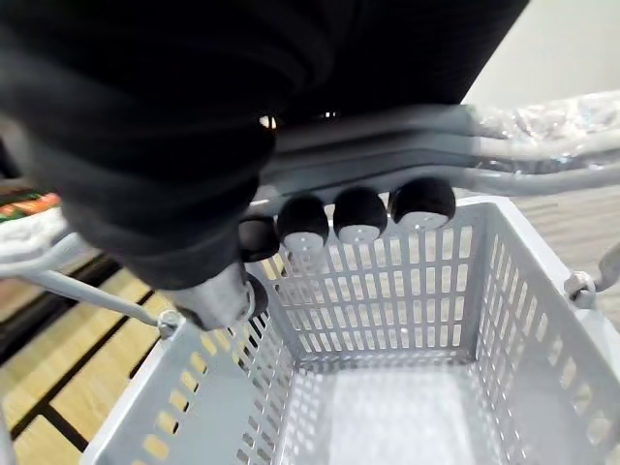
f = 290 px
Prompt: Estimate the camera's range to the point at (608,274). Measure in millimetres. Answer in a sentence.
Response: The point at (608,274) sits 130 millimeters from the camera.

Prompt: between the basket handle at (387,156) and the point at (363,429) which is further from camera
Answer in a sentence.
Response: Between the basket handle at (387,156) and the point at (363,429), the more distant from the lens is the point at (363,429).

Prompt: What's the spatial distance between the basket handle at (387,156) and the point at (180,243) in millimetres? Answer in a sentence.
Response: The distance separating the basket handle at (387,156) and the point at (180,243) is roughly 59 millimeters.

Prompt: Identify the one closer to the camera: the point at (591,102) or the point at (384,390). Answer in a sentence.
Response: Of the point at (591,102) and the point at (384,390), nearest the camera position is the point at (591,102).

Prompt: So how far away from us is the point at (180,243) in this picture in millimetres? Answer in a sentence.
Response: From the viewpoint of this photo, the point at (180,243) is 63 millimeters away.

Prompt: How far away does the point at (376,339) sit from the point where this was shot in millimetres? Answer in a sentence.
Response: The depth of the point at (376,339) is 355 millimeters.

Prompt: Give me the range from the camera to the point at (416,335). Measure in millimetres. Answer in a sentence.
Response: The point at (416,335) lies at roughly 339 millimeters from the camera.

